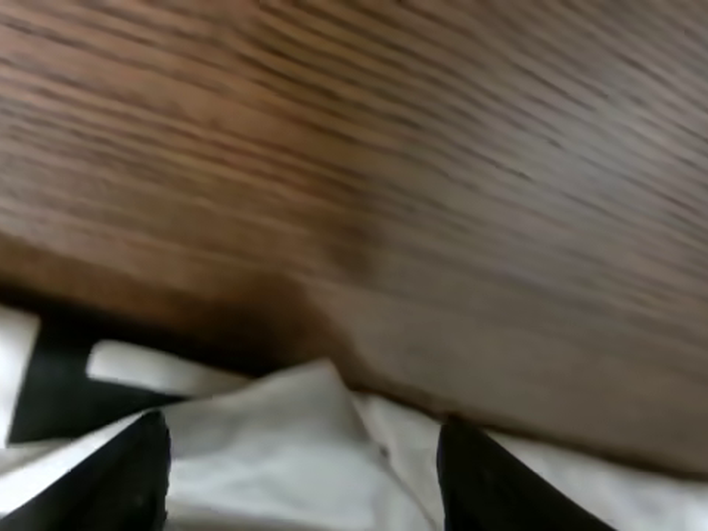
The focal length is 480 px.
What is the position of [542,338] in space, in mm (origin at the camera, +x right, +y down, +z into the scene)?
(50, 19, 132)

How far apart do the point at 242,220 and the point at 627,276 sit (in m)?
0.098

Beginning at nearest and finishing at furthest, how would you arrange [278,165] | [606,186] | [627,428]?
[278,165], [606,186], [627,428]

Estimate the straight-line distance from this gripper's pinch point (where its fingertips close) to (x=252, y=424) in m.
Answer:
0.014

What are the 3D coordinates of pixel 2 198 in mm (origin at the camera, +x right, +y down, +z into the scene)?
(-62, -12, 78)

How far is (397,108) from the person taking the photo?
0.089 meters

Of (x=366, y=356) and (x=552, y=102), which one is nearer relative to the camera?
(x=552, y=102)

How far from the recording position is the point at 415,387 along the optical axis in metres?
0.130

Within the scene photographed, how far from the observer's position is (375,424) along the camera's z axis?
0.414ft

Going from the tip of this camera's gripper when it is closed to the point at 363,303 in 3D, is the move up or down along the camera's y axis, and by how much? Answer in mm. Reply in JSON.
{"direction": "up", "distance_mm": 25}

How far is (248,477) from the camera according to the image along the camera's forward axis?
0.107m

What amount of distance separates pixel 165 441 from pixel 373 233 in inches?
2.32

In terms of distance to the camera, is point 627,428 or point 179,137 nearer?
point 179,137

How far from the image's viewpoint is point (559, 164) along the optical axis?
0.343 ft

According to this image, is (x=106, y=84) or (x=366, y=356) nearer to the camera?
(x=106, y=84)

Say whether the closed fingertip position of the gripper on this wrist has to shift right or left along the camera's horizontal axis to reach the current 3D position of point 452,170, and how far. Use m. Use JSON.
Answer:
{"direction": "right", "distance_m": 0.030}

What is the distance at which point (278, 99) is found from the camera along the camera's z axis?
0.270 ft

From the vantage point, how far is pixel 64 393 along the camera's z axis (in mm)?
87

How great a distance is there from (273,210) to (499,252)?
0.053 m

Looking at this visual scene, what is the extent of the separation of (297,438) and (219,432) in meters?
0.018

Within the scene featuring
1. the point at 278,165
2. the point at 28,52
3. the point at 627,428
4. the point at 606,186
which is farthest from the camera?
the point at 627,428

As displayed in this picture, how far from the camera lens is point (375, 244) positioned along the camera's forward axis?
103 millimetres

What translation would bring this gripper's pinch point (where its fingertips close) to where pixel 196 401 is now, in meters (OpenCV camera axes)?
(-0.023, -0.005, 0.003)

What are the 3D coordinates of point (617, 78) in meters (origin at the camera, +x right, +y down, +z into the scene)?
(0.051, -0.036, 0.097)

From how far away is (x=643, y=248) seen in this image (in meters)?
0.124

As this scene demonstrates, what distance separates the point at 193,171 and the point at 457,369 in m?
0.085
